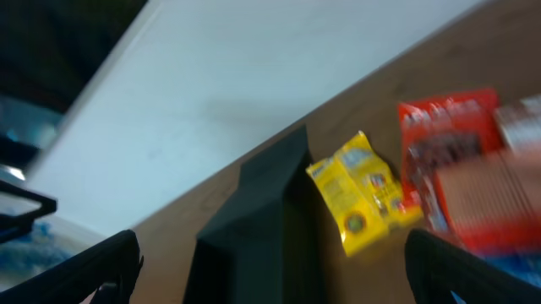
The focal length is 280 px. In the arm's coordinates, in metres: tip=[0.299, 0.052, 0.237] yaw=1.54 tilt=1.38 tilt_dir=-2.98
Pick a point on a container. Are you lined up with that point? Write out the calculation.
Container: at (262, 219)
Going straight down, the gripper lands: below the image
Error right in the image: about -0.198 m
Error up in the image: about 0.211 m
Image right, in the arm's axes = (cos(yaw), sin(yaw)) = (cos(1.54), sin(1.54)) = (0.031, 1.000)
Image up, in the arm's axes = (-sin(yaw), cos(yaw)) = (-1.000, 0.031)
Move = error right * image right + error up * image up = -0.198 * (0.031, 1.000) + 0.211 * (-1.000, 0.031) = (-0.217, -0.191) m
New position = tip + move = (0.299, 0.052) + (-0.217, -0.191) = (0.082, -0.139) m
Length of the move = sqrt((-0.217)^2 + (-0.191)^2) = 0.289 m
Lined up (within 0.02 m)? 0.289 >= 0.02, so no
